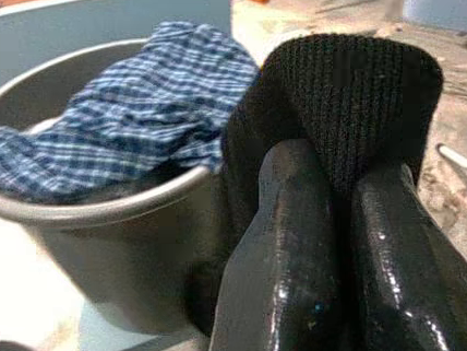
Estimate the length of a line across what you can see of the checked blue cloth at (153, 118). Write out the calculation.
Real span ~ 26.4 cm
Edges: (26, 199), (250, 58)
Apparent span = sqrt((250 - 26)**2 + (199 - 58)**2) = 265 px
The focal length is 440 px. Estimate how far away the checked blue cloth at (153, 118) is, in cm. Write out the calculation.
Depth = focal length * real span / apparent span = 440 * 26.4 / 265 = 43.8 cm
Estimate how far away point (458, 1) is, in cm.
34.0
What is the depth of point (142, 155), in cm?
40.8
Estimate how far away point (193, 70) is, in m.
0.495
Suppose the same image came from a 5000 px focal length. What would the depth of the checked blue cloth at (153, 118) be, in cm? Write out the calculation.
Depth = focal length * real span / apparent span = 5000 * 26.4 / 265 = 498.1 cm
